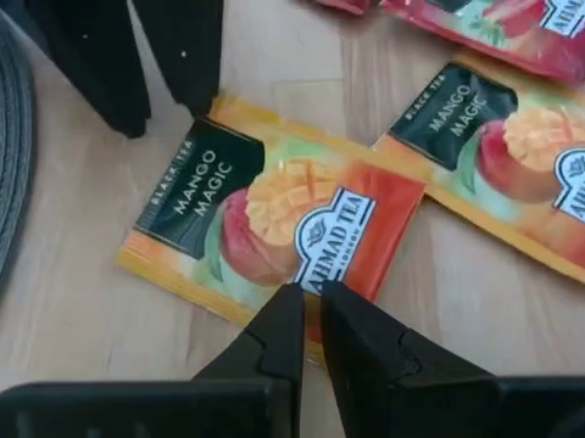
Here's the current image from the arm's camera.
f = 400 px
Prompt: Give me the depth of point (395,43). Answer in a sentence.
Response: I'd estimate 13.9 centimeters.

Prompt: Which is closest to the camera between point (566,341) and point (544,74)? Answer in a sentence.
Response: Point (566,341) is closest.

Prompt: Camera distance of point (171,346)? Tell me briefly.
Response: About 10.2 centimeters from the camera.

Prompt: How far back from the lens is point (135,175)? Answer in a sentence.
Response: It's roughly 12.3 centimeters from the lens.

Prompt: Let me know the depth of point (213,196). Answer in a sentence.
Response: It's 11.6 centimeters away.

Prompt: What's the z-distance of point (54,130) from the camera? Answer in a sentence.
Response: Point (54,130) sits about 13.0 centimeters away.

